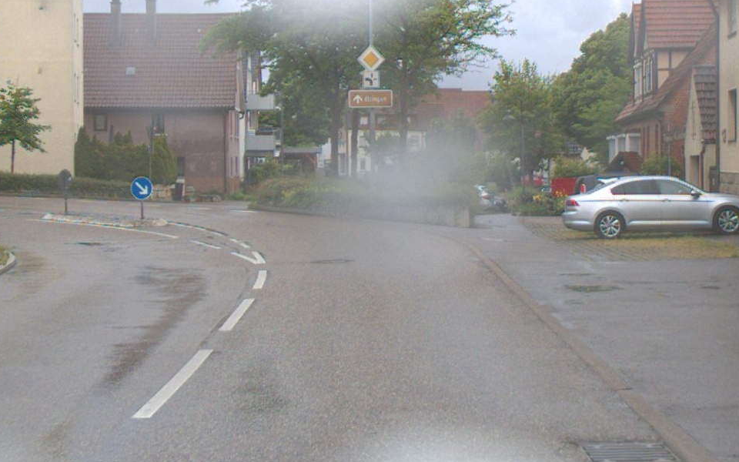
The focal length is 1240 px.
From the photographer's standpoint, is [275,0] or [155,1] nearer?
[275,0]

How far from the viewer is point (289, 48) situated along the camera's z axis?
139ft

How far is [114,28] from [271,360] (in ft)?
219

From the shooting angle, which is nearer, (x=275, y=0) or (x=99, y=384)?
(x=99, y=384)

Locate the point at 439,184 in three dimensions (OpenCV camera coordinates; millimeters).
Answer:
(2214, -1381, 38841)

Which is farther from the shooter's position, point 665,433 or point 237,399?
point 237,399

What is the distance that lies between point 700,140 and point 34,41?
107 feet

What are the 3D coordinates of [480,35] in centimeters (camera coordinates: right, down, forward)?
(345, -577, 3832)

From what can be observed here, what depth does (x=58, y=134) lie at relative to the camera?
58933 millimetres

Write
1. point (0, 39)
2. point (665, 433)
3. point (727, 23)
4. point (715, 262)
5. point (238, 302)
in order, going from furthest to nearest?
point (0, 39), point (727, 23), point (715, 262), point (238, 302), point (665, 433)

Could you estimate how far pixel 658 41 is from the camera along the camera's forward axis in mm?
52945

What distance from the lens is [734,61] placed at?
1373 inches

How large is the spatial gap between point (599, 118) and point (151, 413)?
64690mm

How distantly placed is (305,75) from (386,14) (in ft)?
21.0

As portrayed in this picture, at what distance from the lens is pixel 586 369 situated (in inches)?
382

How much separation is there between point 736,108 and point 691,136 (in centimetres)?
701

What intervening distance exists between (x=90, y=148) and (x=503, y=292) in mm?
46973

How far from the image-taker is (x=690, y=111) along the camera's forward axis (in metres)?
42.7

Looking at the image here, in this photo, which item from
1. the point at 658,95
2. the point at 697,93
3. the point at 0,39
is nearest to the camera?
the point at 697,93

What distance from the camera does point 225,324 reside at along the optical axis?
503 inches

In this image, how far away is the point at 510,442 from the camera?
7.18 metres

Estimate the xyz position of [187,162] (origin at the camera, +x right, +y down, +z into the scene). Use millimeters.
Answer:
(-10554, -3790, 71964)

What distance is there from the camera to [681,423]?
24.6 ft
